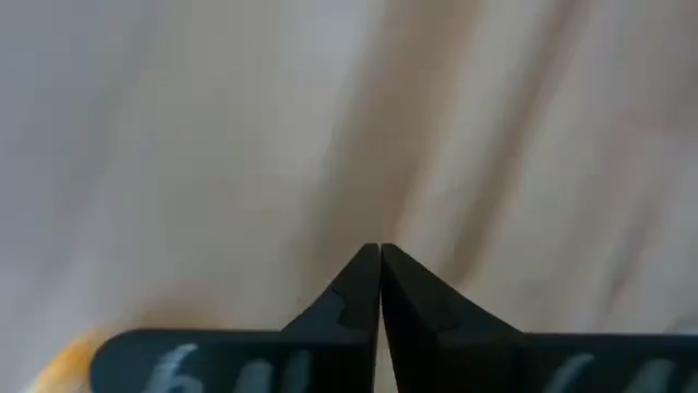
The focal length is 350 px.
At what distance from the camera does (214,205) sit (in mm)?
116

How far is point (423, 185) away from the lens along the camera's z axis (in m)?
0.14

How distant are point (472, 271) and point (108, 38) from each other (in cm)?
15.6

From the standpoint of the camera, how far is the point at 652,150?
0.597 feet

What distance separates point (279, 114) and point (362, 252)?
5.6cm

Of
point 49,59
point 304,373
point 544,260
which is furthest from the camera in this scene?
point 544,260

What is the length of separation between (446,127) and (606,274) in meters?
0.13

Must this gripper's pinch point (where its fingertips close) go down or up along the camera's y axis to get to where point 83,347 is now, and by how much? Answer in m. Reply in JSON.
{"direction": "down", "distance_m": 0.028}

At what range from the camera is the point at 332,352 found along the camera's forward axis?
35 millimetres

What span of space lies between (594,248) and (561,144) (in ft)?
0.20

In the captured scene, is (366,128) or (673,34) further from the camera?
(673,34)

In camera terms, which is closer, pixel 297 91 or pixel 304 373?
pixel 304 373

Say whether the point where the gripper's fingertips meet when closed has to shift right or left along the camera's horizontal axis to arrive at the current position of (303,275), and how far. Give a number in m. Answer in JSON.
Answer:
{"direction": "left", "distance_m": 0.028}

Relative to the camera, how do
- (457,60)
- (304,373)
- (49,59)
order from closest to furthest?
(304,373) < (49,59) < (457,60)

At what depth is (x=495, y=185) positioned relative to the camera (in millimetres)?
153

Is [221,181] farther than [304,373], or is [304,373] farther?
[221,181]

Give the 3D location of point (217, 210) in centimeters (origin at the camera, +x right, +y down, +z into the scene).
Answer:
(-4.4, 0.4, 11.7)

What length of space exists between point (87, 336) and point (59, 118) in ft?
0.22

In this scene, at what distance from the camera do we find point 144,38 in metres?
0.10

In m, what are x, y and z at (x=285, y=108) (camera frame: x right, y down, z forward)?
(-0.022, -0.031, 0.119)

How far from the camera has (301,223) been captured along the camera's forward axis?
0.416 ft

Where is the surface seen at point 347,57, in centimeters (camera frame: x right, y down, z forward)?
(-0.1, -5.0, 12.3)

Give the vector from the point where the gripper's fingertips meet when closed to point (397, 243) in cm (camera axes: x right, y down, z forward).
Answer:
(0.8, -0.1, 3.2)

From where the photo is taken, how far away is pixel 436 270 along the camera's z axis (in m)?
0.15

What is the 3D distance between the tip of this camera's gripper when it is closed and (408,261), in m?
0.02

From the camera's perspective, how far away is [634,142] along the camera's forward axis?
0.18 meters

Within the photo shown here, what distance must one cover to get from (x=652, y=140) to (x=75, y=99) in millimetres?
248
